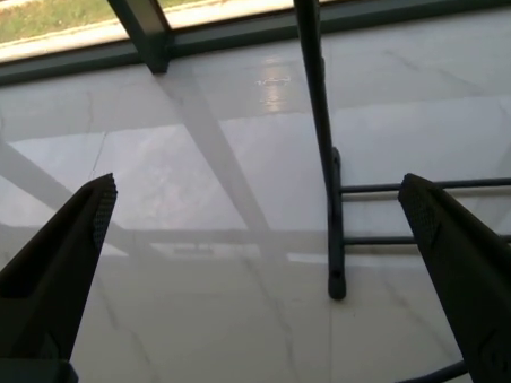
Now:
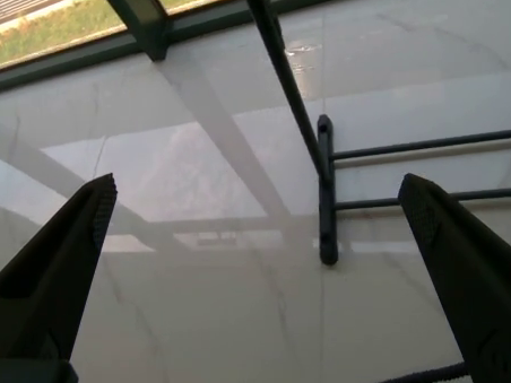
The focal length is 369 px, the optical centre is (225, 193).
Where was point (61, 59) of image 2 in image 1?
[54, 63]
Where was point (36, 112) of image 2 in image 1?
[23, 118]
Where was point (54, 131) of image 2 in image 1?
[46, 142]
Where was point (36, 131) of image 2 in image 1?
[24, 140]
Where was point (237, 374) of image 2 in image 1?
out of view
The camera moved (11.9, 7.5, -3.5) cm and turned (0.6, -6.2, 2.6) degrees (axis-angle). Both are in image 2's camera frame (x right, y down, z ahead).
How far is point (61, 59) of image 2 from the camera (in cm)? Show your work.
In image 1: (54, 63)
Lens distortion: small
Corrected for the turn = (54, 63) rotated by (-0.6, 6.2, -2.6) degrees = (96, 79)
Disparity in x = 96 - 61 = 35 px
Pixels from centre = 96 - 225 = -129 px
Depth = (focal length · move right - pixels from centre · move ahead) / disparity = (369 · 11.9 - (-129) · (-3.5)) / 35 = (4391.1 - 451.5) / 35 = 3939.6 / 35 = 112.6 cm
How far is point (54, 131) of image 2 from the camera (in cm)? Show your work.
In image 1: (46, 142)
Lens distortion: small
Corrected for the turn = (46, 142) rotated by (-0.6, 6.2, -2.6) degrees = (91, 155)
Disparity in x = 91 - 54 = 37 px
Pixels from centre = 91 - 225 = -134 px
Depth = (focal length · move right - pixels from centre · move ahead) / disparity = (369 · 11.9 - (-134) · (-3.5)) / 37 = (4391.1 - 469) / 37 = 3922.1 / 37 = 106.0 cm
